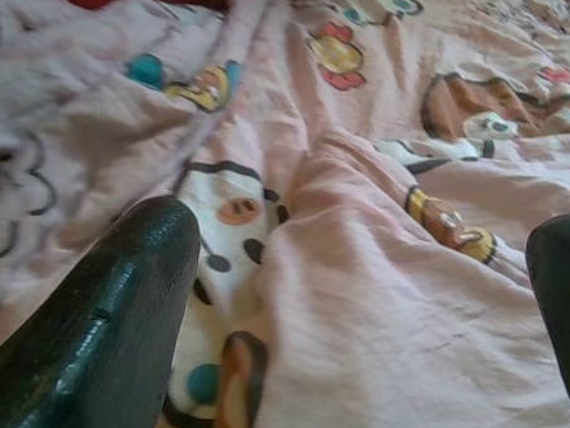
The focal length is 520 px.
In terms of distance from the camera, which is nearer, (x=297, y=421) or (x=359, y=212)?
(x=297, y=421)

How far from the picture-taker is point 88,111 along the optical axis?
0.377m

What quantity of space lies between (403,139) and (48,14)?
1.085 feet

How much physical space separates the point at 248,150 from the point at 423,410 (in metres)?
0.264

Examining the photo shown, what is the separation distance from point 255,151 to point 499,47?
408mm

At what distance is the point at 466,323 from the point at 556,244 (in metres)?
0.225

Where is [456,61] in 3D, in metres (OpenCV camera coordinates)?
(0.211, -0.189, 0.621)

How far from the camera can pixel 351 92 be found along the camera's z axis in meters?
0.559

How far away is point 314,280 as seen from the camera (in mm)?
295

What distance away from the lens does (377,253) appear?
0.310m

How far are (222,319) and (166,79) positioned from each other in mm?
213

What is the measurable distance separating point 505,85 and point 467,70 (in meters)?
0.050

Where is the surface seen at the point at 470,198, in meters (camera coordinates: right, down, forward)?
(0.143, -0.011, 0.390)

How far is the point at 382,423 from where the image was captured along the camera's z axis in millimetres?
241

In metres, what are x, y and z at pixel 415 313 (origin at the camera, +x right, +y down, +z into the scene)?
(0.074, 0.057, 0.290)

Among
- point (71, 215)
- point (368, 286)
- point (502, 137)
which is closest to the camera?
point (368, 286)

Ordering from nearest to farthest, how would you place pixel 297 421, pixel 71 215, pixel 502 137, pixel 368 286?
pixel 297 421, pixel 368 286, pixel 71 215, pixel 502 137

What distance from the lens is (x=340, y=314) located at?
0.902ft

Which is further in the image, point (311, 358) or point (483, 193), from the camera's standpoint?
point (483, 193)

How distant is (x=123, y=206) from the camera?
375 mm

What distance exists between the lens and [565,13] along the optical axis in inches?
30.22

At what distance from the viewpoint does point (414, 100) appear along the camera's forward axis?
0.552 meters
